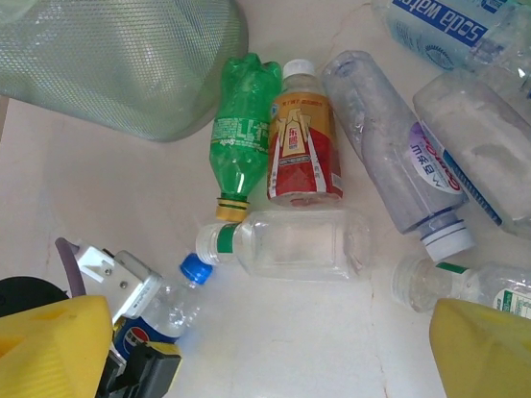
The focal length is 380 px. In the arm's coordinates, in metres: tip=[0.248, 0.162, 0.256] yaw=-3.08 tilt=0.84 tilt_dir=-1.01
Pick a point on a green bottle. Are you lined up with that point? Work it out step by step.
Green bottle: pixel (252, 82)
Where the gripper would land if it went straight down: (405, 291)
Gap right in the picture ≈ -0.122 m
Gap up in the picture ≈ 0.188 m
Picture right, in the arm's axes = (cos(yaw), sin(yaw)) = (cos(-3.08), sin(-3.08)) = (-0.998, -0.062)
Picture up, in the arm's axes = (-sin(yaw), cos(yaw)) = (0.062, -0.998)
Move = gap right × picture right + gap up × picture up = -0.122 × (-0.998, -0.062) + 0.188 × (0.062, -0.998) = (0.133, -0.180) m
New position = tip + move = (0.248, 0.162) + (0.133, -0.180) = (0.381, -0.018) m
Distance to move = √(0.133² + (-0.180)²) = 0.224 m
Lined up (within 0.02 m)? 0.224 ≥ 0.02, so no
